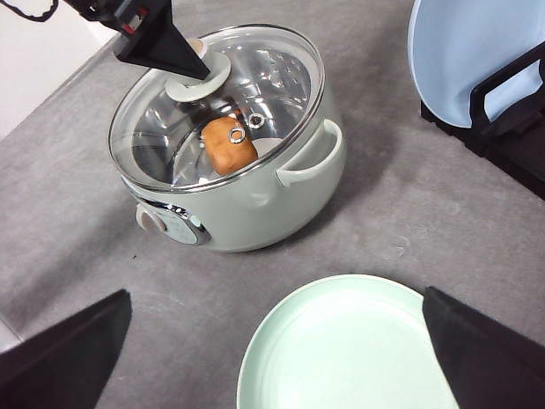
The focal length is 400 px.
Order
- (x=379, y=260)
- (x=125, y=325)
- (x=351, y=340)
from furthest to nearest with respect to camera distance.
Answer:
1. (x=379, y=260)
2. (x=351, y=340)
3. (x=125, y=325)

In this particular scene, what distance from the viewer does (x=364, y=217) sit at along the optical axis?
44.2 centimetres

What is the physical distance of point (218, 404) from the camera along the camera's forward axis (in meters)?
0.379

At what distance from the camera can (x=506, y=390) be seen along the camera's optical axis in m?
0.077

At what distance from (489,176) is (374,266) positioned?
157 millimetres

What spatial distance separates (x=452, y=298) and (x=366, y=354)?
28.2 centimetres

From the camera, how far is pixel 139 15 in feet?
1.050

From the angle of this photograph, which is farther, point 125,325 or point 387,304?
point 387,304

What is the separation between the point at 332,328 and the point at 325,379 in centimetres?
4.5

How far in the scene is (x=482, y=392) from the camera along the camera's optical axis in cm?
8.5

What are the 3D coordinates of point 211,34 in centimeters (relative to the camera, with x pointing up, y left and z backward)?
(20.1, 7.2, -47.6)

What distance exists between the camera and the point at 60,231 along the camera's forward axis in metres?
0.587

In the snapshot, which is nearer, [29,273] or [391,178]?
[391,178]

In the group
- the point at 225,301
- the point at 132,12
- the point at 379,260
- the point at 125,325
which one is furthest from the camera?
the point at 225,301

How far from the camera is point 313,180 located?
377mm

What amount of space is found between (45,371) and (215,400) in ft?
1.123

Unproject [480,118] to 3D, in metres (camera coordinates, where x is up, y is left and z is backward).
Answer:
(0.091, -0.220, -0.422)

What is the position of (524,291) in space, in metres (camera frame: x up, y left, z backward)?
(-0.077, -0.222, -0.351)

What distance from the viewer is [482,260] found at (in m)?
0.377

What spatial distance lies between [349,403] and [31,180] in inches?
24.52

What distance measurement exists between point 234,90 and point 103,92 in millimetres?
402

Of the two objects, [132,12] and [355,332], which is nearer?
[132,12]

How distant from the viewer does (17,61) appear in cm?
131.8
